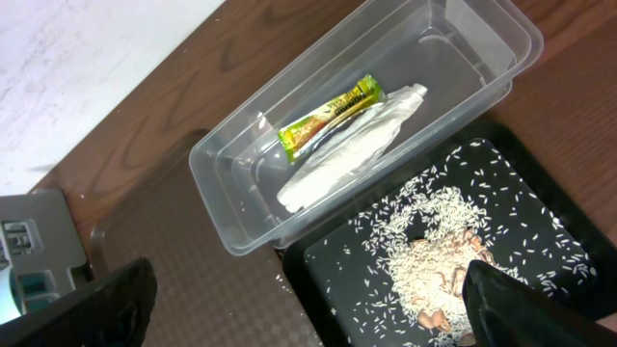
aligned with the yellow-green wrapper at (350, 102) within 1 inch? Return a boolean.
false
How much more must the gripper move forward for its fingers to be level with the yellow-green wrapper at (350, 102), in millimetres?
287 millimetres
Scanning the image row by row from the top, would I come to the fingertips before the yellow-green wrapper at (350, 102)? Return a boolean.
false
